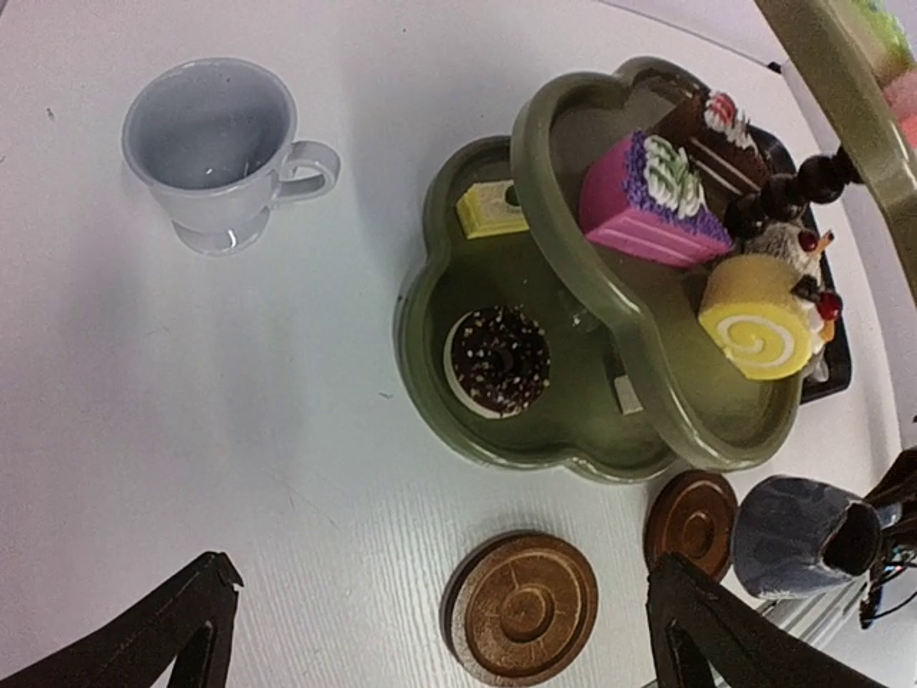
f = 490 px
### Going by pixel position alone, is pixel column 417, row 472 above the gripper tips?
yes

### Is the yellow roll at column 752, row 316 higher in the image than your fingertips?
yes

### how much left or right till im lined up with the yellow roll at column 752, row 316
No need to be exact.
137 millimetres to the right

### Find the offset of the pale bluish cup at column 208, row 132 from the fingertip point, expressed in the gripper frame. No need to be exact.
135 millimetres to the left, 90 millimetres up, 205 millimetres forward

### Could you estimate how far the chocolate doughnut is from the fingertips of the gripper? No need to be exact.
201 millimetres

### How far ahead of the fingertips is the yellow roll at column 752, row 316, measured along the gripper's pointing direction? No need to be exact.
113 millimetres

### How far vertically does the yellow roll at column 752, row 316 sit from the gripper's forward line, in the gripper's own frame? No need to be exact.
15 millimetres up

